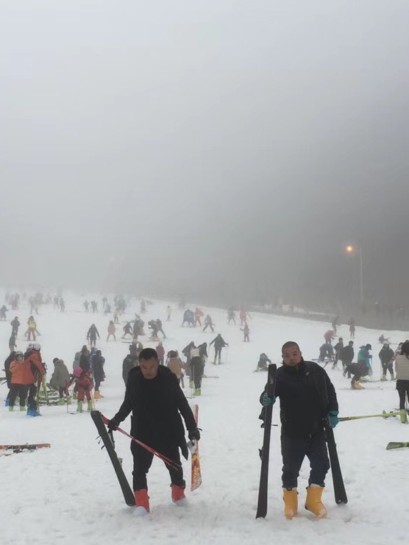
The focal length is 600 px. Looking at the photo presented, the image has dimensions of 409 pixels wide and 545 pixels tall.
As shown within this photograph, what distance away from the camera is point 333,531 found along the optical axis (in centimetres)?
626

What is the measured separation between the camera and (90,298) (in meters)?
72.8

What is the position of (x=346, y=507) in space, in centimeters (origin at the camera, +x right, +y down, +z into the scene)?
(168, 281, 711)

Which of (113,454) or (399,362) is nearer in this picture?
(113,454)

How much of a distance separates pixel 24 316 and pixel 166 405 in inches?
1907

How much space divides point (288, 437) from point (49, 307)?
187ft

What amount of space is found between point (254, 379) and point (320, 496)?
22.4 metres

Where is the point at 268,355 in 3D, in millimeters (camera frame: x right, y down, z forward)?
(3907, 5185, 37005)

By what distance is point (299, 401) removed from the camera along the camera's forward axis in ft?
22.4

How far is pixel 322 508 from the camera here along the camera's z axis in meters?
6.75

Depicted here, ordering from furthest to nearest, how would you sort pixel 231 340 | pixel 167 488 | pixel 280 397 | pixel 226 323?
pixel 226 323, pixel 231 340, pixel 167 488, pixel 280 397

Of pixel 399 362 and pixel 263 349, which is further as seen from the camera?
pixel 263 349

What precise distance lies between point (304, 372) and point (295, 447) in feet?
2.79

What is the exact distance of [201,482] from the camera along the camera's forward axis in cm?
862

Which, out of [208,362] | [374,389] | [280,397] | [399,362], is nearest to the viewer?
[280,397]

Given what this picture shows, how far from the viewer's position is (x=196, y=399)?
875 inches

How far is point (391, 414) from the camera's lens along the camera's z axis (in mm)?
14653

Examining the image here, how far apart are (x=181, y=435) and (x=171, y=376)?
0.73m

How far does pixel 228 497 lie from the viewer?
7912 millimetres

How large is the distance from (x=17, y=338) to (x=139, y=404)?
121 ft

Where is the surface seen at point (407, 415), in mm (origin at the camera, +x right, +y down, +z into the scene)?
(4821, 3426, 14339)

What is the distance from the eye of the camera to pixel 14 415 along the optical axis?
1815 centimetres
